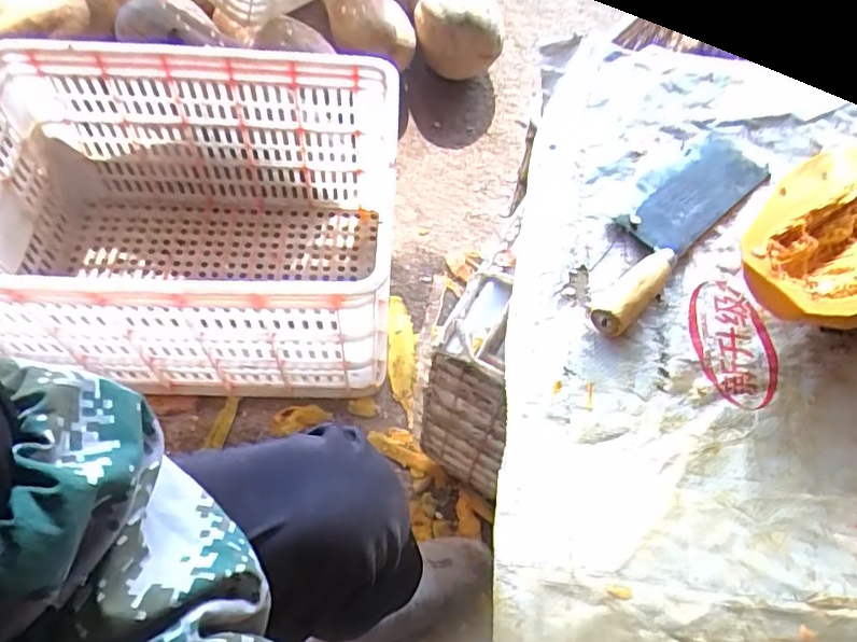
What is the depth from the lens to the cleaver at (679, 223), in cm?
57.3
